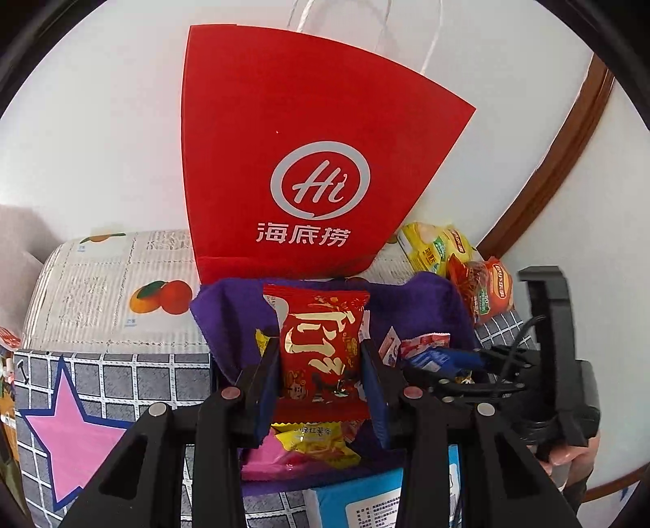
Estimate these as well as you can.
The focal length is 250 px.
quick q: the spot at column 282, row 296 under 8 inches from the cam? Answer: yes
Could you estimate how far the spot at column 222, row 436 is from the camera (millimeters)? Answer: 56 millimeters
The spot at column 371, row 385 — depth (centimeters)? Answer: 9 centimeters
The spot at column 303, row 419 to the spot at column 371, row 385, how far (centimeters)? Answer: 4 centimeters
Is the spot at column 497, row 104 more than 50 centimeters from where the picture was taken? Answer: no
